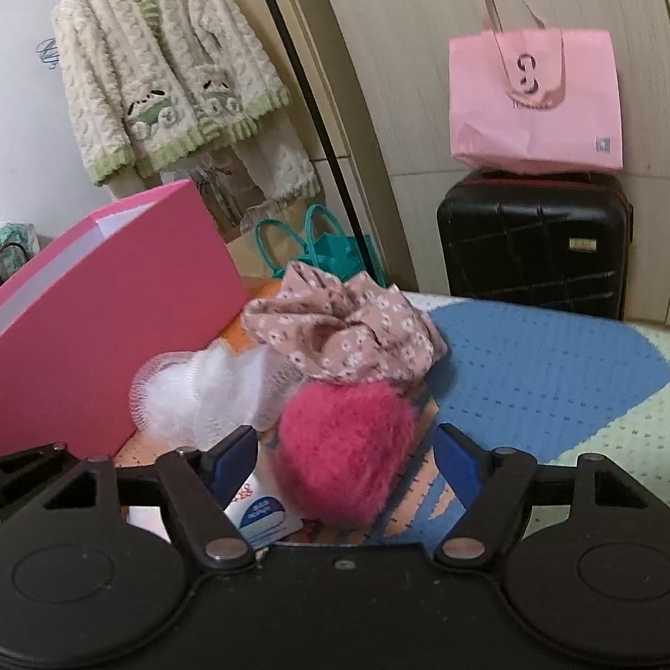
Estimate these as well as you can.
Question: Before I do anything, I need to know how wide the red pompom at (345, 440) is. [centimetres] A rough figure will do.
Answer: 5

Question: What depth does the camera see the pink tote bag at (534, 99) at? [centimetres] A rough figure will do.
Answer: 54

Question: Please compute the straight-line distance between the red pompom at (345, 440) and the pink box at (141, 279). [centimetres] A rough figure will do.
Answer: 17

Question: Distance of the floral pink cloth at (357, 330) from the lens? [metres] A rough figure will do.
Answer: 0.17

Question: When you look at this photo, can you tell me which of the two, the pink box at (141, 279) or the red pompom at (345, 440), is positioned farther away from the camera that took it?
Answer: pink box

